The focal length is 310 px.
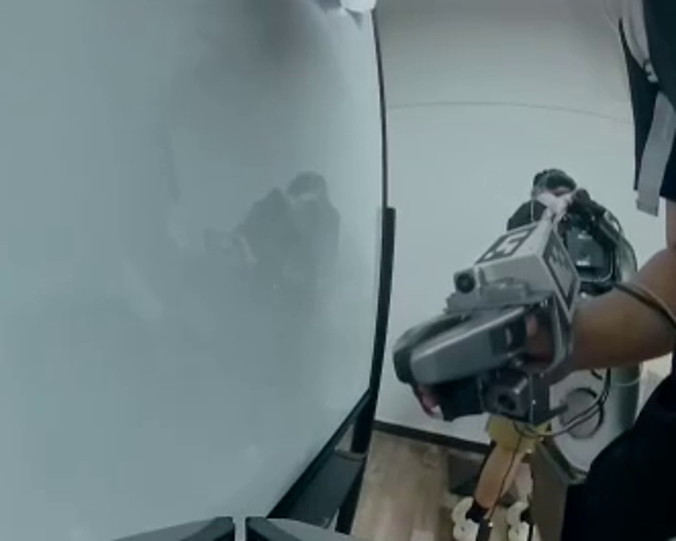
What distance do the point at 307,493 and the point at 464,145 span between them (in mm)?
1940

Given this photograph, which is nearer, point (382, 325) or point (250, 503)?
point (250, 503)

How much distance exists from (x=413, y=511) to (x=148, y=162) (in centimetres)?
159.8

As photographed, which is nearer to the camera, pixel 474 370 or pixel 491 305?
pixel 474 370

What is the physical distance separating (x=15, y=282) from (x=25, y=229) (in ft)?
0.05

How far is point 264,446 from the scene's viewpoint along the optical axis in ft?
0.62

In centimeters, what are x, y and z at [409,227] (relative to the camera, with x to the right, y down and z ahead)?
(40.7, -24.8, 187.7)

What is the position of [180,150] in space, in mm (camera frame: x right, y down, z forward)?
(-61, -53, 119)

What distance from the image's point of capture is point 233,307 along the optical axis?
15.3 centimetres

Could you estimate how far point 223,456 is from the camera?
0.14 meters

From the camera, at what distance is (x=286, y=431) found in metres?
0.22

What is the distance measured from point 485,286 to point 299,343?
161 millimetres

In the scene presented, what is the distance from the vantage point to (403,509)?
117.5cm

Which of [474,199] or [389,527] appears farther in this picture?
[474,199]

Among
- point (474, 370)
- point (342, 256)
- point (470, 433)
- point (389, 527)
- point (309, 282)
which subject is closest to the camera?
point (474, 370)

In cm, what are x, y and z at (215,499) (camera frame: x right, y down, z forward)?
(-6.6, 13.2, 13.6)

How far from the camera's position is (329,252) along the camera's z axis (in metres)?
0.30

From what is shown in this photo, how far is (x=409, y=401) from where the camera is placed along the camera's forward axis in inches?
72.90

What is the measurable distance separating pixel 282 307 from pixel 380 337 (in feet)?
1.21

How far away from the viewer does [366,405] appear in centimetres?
55.2

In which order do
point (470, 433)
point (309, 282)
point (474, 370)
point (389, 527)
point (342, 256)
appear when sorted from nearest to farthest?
point (474, 370)
point (309, 282)
point (342, 256)
point (389, 527)
point (470, 433)

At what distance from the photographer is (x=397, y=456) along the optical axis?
5.338ft

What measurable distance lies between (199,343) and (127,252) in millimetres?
55
